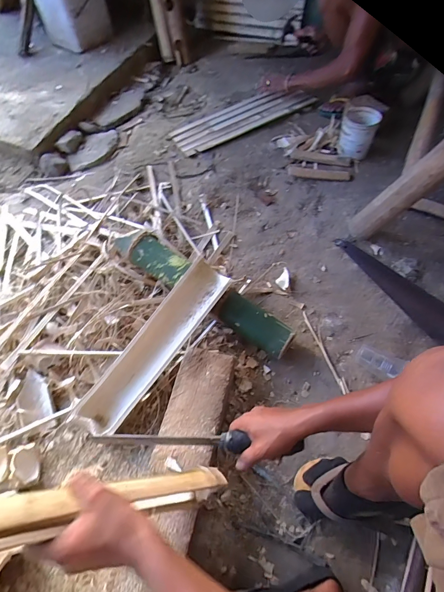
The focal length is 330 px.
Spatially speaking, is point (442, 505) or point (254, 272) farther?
point (254, 272)

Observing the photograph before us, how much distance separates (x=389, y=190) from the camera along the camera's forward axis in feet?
2.694

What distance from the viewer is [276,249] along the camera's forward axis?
3.094ft

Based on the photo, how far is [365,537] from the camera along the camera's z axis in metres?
0.591

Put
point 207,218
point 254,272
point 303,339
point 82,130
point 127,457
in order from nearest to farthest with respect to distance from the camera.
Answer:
point 127,457, point 303,339, point 254,272, point 207,218, point 82,130

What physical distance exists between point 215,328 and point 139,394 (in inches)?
9.39

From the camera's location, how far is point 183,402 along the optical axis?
2.100 ft

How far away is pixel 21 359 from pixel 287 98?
1323mm

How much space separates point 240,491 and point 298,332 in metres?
0.366

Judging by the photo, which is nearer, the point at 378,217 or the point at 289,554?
the point at 289,554

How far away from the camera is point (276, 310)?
0.841m

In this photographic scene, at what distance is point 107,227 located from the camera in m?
0.949

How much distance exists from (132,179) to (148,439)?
879 millimetres

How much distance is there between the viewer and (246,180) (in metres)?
1.120

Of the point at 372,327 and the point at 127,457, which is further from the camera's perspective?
the point at 372,327

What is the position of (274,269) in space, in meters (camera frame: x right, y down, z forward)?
(0.142, -0.072, 0.900)

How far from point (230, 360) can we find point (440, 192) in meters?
0.861

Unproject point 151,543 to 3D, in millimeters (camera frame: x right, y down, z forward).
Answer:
(-73, 256, 341)

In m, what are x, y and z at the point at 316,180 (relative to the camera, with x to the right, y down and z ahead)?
(0.312, -0.384, 1.093)

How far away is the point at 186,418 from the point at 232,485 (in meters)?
0.161

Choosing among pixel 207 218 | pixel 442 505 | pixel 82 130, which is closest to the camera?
pixel 442 505

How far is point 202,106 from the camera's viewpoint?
1.442 m

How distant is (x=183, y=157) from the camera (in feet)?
3.963
